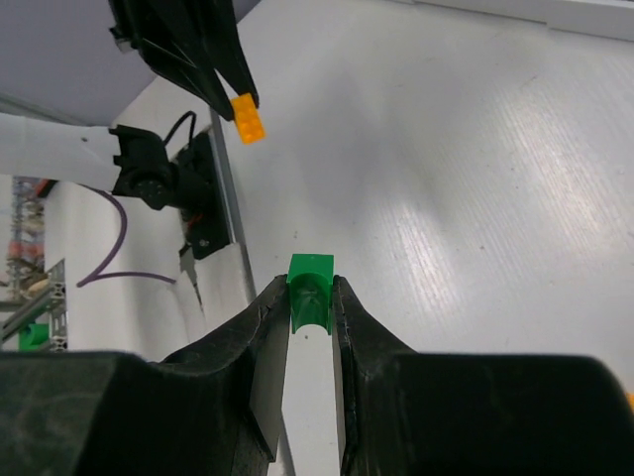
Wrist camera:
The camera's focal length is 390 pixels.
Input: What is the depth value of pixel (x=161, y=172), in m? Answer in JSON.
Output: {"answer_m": 0.490}
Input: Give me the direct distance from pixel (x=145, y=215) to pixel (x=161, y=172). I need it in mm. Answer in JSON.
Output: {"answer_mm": 246}
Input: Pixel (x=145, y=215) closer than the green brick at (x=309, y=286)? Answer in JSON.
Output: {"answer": false}
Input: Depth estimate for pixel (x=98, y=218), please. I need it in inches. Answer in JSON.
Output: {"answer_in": 31.0}
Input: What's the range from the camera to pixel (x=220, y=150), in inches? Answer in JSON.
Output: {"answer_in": 23.4}
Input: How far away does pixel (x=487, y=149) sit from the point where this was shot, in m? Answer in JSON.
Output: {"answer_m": 0.369}
